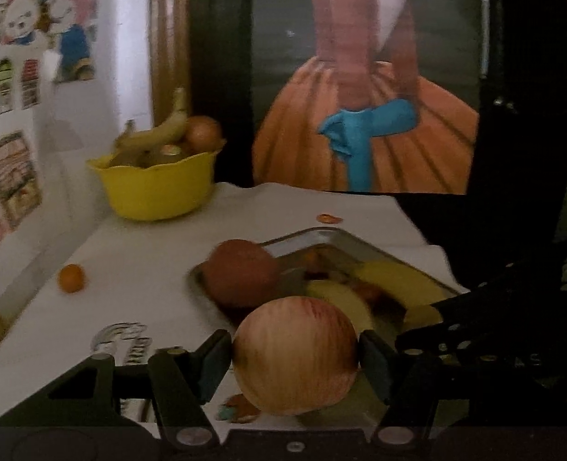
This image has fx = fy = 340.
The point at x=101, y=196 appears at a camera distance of 52.3 cm.
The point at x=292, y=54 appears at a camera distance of 74.9 cm.
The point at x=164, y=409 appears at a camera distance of 6.7 cm.
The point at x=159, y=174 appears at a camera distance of 43.7 cm.
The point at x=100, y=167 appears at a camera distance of 48.5 cm.
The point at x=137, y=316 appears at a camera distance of 30.5 cm.
